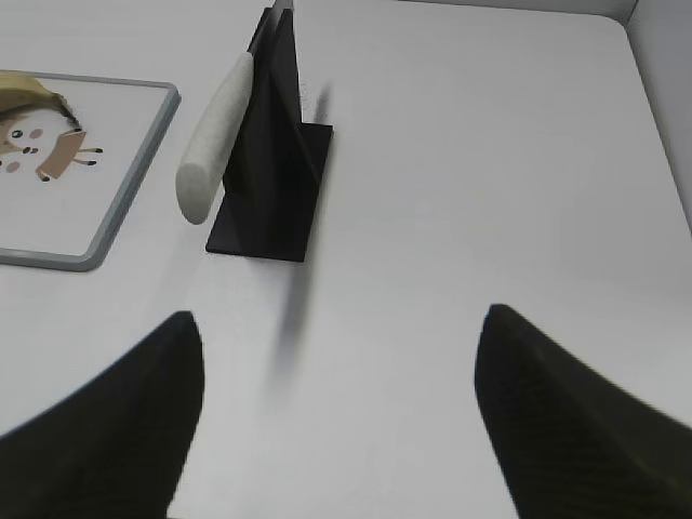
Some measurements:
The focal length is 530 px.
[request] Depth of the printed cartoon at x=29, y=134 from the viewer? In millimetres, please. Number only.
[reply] 486
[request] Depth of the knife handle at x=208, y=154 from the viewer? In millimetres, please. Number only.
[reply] 272
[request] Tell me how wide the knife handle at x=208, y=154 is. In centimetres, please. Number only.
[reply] 2.2
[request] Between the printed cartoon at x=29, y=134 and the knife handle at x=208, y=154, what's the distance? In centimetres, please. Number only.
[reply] 30.9
